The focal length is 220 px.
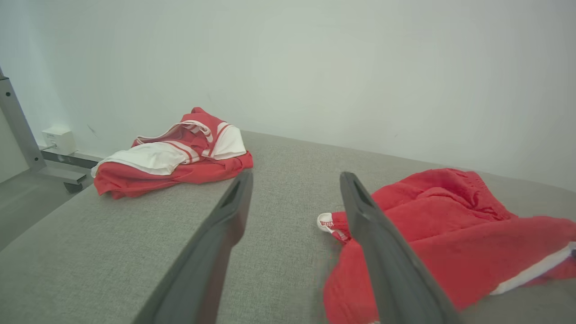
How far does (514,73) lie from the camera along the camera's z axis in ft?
1.824

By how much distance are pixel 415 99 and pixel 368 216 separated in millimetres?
668

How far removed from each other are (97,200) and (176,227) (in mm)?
132

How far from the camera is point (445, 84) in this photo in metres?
0.590

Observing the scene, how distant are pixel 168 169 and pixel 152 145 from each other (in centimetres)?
5.7

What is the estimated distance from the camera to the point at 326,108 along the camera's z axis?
653 millimetres

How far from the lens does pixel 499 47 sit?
1.760 ft

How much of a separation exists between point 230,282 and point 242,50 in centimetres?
60.4

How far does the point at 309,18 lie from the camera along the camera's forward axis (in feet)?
1.836

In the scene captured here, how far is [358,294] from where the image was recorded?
7.06 inches

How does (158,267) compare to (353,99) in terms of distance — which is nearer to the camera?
(158,267)

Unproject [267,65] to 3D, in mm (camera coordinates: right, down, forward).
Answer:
(-59, -298, 620)

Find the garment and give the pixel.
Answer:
(450, 225)

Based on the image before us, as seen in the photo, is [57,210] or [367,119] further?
[367,119]

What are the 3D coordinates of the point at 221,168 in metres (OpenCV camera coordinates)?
(-0.097, -0.002, 0.319)

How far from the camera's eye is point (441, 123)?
637 millimetres

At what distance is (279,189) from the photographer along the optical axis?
323mm

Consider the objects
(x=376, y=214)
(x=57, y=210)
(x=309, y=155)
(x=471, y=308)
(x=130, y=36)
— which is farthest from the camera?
(x=130, y=36)
